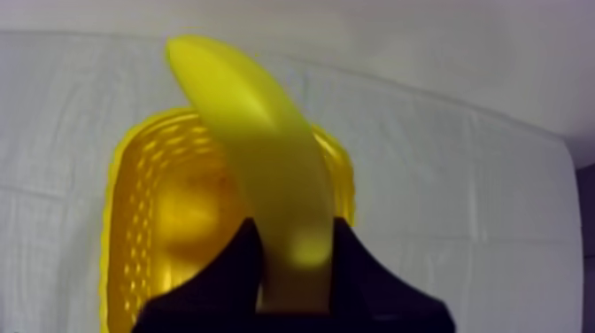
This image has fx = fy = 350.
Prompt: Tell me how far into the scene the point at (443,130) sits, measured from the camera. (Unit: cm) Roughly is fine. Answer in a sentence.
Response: The point at (443,130) is at a depth of 44 cm.

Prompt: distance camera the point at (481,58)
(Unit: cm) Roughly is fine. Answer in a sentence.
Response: The point at (481,58) sits 38 cm from the camera.

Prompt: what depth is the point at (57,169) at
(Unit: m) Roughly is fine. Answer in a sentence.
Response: The point at (57,169) has a depth from the camera of 0.29 m.

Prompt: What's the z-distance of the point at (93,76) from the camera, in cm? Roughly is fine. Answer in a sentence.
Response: In camera coordinates, the point at (93,76) has a depth of 32 cm.

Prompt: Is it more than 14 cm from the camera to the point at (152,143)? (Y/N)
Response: Y

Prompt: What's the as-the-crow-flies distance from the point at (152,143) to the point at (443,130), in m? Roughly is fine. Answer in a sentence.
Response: The 3D distance between the point at (152,143) and the point at (443,130) comes to 0.36 m.

